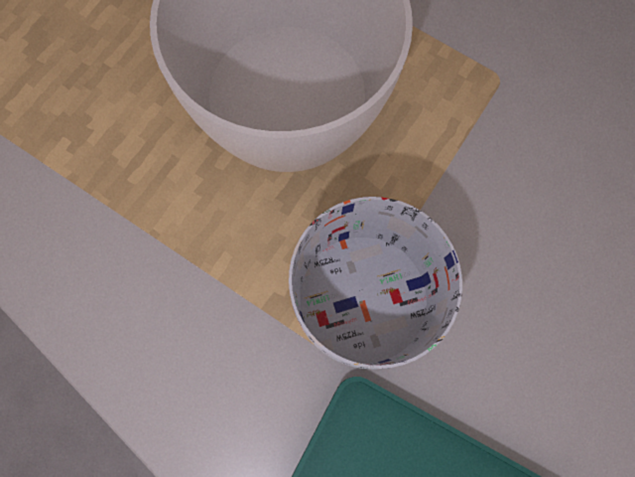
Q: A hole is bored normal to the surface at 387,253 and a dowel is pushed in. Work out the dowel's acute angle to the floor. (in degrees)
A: 90
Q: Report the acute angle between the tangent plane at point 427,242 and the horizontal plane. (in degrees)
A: 88
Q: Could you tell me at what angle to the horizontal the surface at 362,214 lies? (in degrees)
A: 88
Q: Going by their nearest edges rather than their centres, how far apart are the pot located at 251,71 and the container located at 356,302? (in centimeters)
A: 4.5
